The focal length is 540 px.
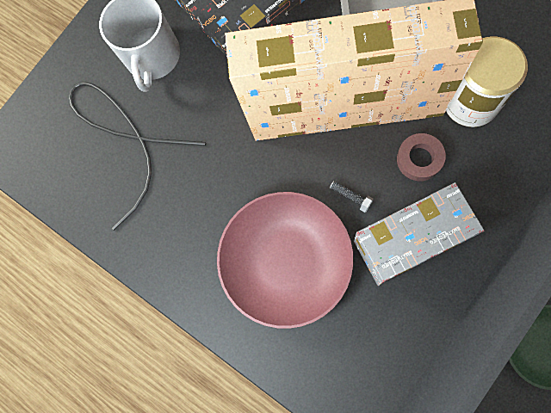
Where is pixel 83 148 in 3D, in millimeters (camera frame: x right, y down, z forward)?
(-274, -83, 767)

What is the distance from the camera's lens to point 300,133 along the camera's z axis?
733mm

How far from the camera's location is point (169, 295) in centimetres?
70.9

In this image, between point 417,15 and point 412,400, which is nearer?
point 417,15

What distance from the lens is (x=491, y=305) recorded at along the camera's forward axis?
0.567m

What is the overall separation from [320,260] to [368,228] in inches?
3.78

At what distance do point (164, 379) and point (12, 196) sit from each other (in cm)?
79.4

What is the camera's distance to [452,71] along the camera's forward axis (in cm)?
59.1

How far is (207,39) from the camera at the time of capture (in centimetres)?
78.3

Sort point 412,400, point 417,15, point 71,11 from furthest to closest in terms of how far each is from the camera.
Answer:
point 71,11 > point 412,400 > point 417,15

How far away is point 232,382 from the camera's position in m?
1.380

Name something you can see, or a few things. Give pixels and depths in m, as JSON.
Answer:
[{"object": "box", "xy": [353, 68], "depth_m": 0.558}]

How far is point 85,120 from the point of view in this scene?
2.526ft

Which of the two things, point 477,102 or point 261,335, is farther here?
point 261,335

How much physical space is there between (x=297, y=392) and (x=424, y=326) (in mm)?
179

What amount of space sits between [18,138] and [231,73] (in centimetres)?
40.3

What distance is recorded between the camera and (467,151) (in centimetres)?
70.9

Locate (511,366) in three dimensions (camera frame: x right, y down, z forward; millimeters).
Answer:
(285, 194, 646)
